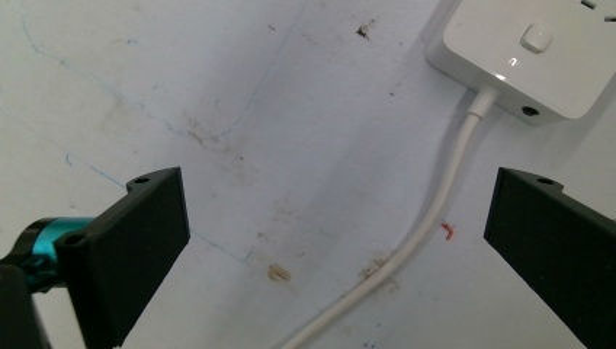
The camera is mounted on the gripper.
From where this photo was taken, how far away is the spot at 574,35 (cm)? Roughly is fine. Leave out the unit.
16
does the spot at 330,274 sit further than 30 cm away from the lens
No
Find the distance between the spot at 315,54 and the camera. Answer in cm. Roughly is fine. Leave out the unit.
20
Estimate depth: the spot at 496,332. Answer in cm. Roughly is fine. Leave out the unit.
20
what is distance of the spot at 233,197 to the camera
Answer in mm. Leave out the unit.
210
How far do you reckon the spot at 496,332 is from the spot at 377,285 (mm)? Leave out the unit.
83
